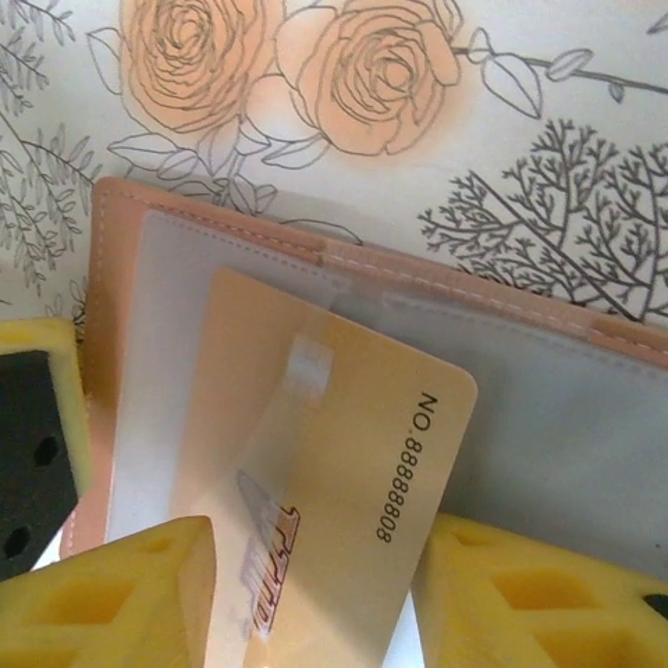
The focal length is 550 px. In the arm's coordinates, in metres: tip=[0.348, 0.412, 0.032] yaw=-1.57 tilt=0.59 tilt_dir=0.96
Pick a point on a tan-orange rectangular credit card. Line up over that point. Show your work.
Tan-orange rectangular credit card: pixel (324, 427)
Going straight down, the gripper lands at: (319, 534)
Error right in the picture ≈ 0.001 m
Error up in the picture ≈ 0.020 m
Picture right, in the arm's axes = (cos(yaw), sin(yaw)) = (cos(-1.57), sin(-1.57)) = (0.001, -1.000)
Picture up, in the arm's axes = (-sin(yaw), cos(yaw)) = (1.000, 0.001)
Move = error right · picture right + error up · picture up = 0.001 · (0.001, -1.000) + 0.020 · (1.000, 0.001) = (0.020, -0.001) m
Target = tip + move = (0.348, 0.412) + (0.020, -0.001) = (0.368, 0.411) m
Length of the move = √(0.020² + (-0.001)²) = 0.02002 m
Already lined up (within 0.02 m)? 0.02002 ≥ 0.02, so no
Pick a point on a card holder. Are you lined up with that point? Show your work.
Card holder: pixel (603, 451)
Going straight down, the gripper lands at: (319, 534)
Error right in the picture ≈ 0.043 m
Error up in the picture ≈ 0.018 m
Picture right, in the arm's axes = (cos(yaw), sin(yaw)) = (cos(-1.57), sin(-1.57)) = (0.001, -1.000)
Picture up, in the arm's axes = (-sin(yaw), cos(yaw)) = (1.000, 0.001)
Move = error right · picture right + error up · picture up = 0.043 · (0.001, -1.000) + 0.018 · (1.000, 0.001) = (0.018, -0.043) m
Target = tip + move = (0.348, 0.412) + (0.018, -0.043) = (0.366, 0.369) m
Length of the move = √(0.018² + (-0.043)²) = 0.047 m
Lined up (within 0.02 m)? 0.047 ≥ 0.02, so no
